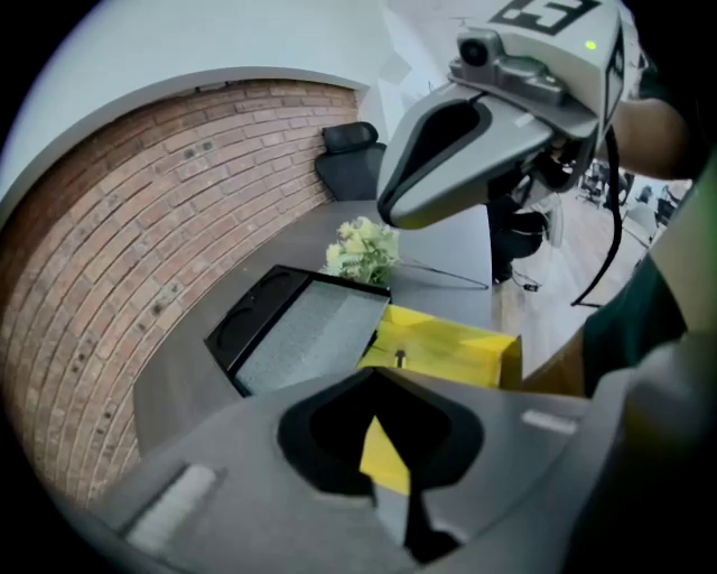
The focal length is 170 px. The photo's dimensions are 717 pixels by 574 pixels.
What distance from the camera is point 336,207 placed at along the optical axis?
30.61 inches

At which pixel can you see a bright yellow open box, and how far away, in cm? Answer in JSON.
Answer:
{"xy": [448, 346], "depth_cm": 22.5}

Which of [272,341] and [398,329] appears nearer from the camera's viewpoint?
[272,341]

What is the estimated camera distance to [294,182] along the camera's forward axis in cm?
71.8

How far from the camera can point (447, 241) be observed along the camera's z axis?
40.5 centimetres

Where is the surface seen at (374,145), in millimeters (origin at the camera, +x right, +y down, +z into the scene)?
(61, -848, 851)

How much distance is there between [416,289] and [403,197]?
0.253 metres

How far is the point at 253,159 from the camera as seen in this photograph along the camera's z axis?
0.523 m

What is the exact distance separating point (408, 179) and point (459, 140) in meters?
0.034

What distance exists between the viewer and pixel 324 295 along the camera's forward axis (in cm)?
26.3

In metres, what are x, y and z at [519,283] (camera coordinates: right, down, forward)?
(1.305, -0.021, 1.140)

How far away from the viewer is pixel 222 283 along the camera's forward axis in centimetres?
51.8

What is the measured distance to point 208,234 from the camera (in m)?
0.474

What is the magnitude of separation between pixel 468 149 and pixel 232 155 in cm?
79.6

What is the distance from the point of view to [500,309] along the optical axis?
1019mm

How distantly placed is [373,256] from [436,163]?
0.799 feet

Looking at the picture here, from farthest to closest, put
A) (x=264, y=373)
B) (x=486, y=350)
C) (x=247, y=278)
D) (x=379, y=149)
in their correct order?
1. (x=379, y=149)
2. (x=247, y=278)
3. (x=486, y=350)
4. (x=264, y=373)

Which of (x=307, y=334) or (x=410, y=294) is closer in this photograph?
(x=307, y=334)

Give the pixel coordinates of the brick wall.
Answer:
(124,225)
